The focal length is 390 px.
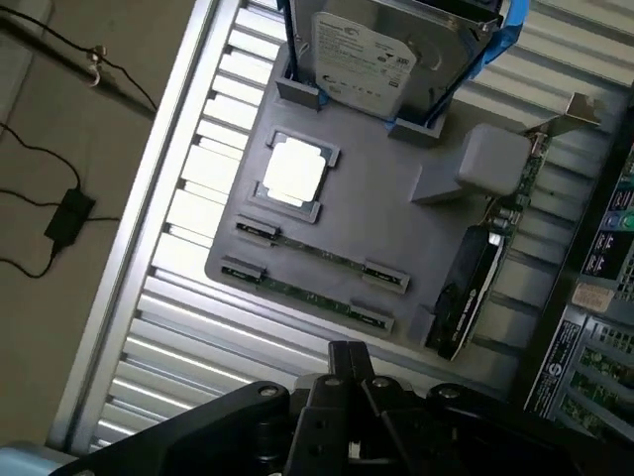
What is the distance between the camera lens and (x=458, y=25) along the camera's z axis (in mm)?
173

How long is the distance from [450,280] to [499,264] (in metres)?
0.048

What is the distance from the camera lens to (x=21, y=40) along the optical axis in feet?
1.306

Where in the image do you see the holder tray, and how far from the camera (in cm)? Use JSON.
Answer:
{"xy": [396, 232], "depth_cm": 32.0}

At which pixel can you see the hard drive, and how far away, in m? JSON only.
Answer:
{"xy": [380, 51], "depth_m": 0.213}

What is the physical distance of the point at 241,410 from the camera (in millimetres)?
94

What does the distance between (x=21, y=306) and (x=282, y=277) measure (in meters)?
1.302

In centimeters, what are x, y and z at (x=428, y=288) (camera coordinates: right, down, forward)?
(9.3, 3.7, 32.1)

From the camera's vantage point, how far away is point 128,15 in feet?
3.940

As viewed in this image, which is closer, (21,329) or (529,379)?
(529,379)

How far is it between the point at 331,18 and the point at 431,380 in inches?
11.24

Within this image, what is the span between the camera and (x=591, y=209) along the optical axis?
0.306 metres

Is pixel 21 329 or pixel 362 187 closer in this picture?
pixel 362 187

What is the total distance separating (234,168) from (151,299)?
0.135 m

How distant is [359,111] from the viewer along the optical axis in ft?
1.042

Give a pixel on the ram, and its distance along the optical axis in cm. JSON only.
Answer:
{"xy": [323, 257], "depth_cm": 32.2}

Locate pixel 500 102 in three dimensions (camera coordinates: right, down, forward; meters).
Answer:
(0.154, -0.117, 0.323)

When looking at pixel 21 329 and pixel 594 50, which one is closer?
pixel 594 50

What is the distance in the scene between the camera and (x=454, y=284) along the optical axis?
10.88 inches

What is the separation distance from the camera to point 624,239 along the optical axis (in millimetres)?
277
